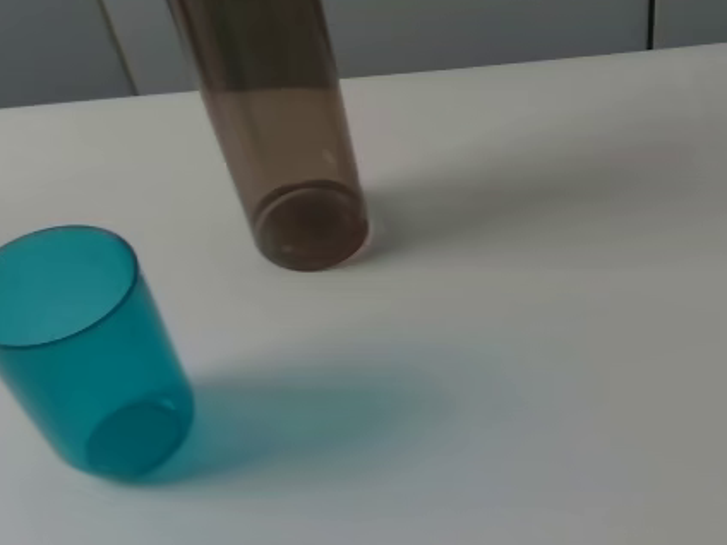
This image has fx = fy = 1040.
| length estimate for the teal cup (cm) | 10.8 |
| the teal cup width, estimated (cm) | 6.3 |
